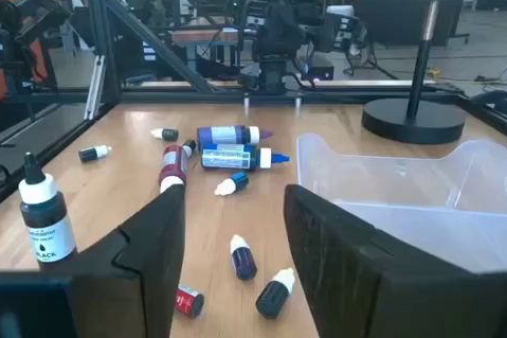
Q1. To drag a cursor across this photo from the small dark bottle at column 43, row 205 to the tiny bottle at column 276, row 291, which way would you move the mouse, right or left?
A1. Right

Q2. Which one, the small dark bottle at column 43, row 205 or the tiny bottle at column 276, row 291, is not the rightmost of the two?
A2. The small dark bottle

